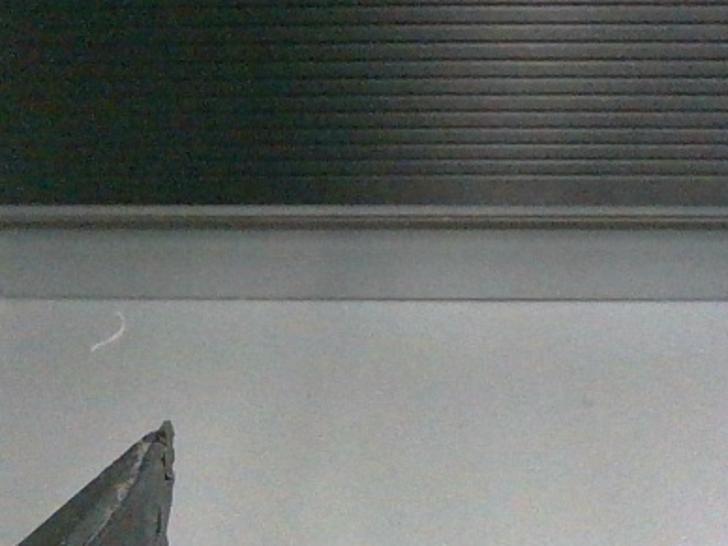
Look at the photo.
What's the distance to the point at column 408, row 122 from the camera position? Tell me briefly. 98.6 cm or so.
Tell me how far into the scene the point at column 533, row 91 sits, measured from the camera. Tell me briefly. About 95.6 cm.
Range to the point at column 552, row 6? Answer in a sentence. The depth is 90.8 cm.
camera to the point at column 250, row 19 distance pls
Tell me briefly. Depth: 93.8 cm.
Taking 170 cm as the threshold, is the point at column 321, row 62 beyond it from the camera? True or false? false
